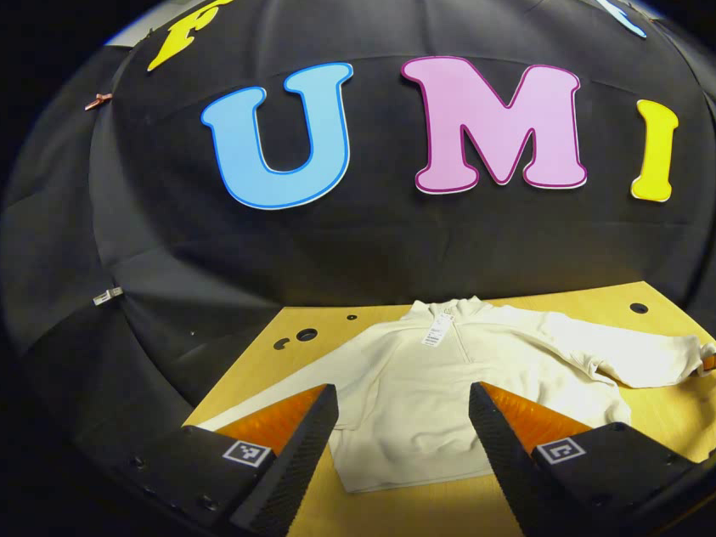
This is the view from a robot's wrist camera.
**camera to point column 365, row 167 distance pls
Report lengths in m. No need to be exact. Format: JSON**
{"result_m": 0.47}

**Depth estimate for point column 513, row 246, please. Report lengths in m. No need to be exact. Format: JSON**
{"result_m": 0.51}

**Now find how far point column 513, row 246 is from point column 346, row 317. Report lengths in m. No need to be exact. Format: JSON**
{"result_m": 0.44}

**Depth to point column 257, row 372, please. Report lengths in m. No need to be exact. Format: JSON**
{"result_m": 0.51}

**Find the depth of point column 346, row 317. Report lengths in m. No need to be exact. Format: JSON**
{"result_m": 0.66}

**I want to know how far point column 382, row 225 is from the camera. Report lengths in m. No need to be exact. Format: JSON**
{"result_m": 0.54}

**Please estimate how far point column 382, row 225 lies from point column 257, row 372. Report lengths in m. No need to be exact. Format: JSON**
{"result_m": 0.44}

